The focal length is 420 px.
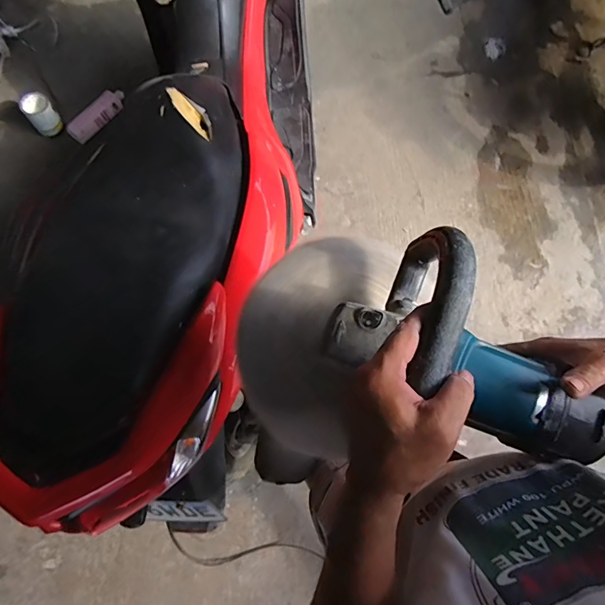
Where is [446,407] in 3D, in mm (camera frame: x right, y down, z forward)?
(100, 73, 289)

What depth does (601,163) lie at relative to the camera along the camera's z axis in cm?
158.9

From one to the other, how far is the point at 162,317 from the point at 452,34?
1.863 m

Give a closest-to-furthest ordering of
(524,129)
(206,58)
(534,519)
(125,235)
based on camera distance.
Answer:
1. (534,519)
2. (125,235)
3. (206,58)
4. (524,129)

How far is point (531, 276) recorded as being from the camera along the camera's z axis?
1.486 meters

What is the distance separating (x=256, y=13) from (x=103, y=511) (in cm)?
124.5

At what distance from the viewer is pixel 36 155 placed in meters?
1.545

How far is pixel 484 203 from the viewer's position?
5.140 ft

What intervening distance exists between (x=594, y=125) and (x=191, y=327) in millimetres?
1849

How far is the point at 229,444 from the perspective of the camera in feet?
3.471

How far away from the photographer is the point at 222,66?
1058 millimetres

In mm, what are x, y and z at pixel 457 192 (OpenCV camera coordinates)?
(588, -414, 1579)

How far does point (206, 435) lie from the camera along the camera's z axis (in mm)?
619

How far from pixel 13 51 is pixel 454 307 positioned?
2072mm

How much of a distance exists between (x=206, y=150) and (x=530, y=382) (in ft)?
2.202

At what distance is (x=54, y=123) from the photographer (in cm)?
152.0

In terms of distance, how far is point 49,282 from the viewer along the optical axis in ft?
1.834

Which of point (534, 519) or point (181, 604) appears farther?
point (181, 604)

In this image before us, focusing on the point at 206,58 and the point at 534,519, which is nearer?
the point at 534,519

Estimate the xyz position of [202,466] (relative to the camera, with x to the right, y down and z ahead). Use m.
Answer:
(-0.195, 0.319, 0.812)

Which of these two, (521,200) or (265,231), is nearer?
(265,231)

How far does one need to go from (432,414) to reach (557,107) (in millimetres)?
1882

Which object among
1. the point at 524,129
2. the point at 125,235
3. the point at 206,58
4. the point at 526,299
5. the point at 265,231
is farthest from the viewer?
the point at 524,129
